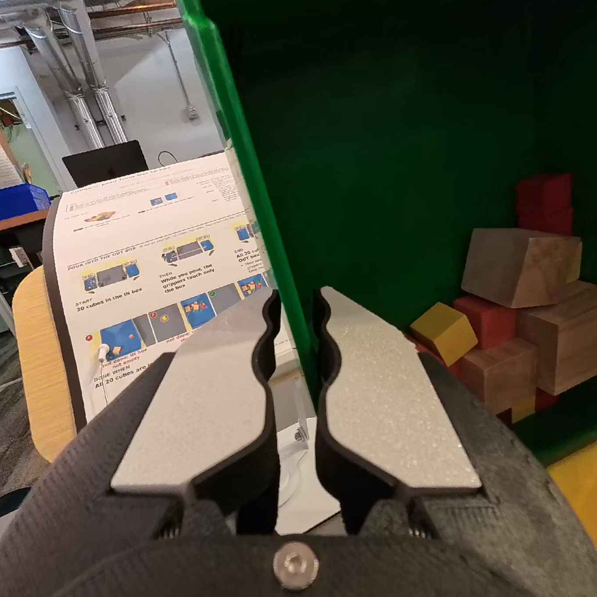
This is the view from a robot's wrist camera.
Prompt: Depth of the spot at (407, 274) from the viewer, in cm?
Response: approx. 21.1 centimetres

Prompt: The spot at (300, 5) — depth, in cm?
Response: approx. 15.2 centimetres

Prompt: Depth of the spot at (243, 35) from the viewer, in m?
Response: approx. 0.157 metres

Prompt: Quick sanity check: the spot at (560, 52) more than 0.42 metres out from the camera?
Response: no

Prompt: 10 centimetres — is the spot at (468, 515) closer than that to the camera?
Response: yes

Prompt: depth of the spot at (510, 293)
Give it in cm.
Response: approx. 19.5 centimetres

